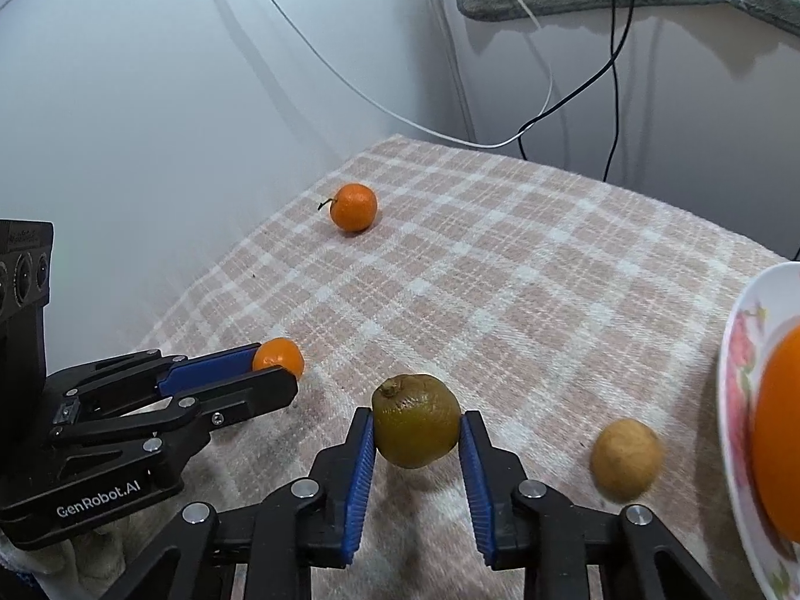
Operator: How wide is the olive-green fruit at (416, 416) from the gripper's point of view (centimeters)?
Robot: 2.8 centimetres
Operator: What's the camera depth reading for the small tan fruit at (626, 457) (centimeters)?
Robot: 10.2 centimetres
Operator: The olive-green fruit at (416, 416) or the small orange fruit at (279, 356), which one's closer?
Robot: the olive-green fruit
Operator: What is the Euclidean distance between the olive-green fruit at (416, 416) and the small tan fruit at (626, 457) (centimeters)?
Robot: 7.4 centimetres
